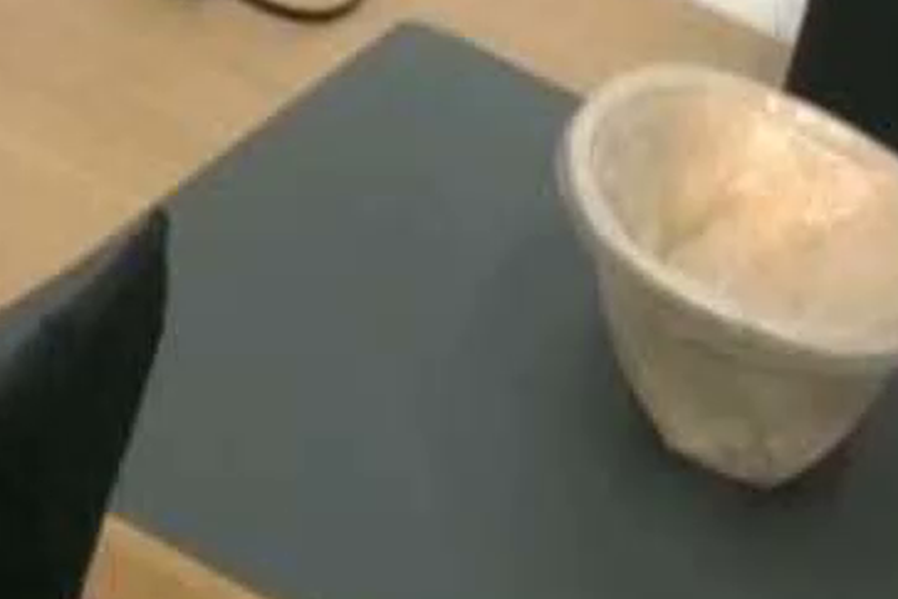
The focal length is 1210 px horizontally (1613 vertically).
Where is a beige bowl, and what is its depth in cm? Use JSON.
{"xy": [778, 261], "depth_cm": 50.0}
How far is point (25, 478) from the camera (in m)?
0.101
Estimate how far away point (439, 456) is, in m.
0.402
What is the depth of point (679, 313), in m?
0.368
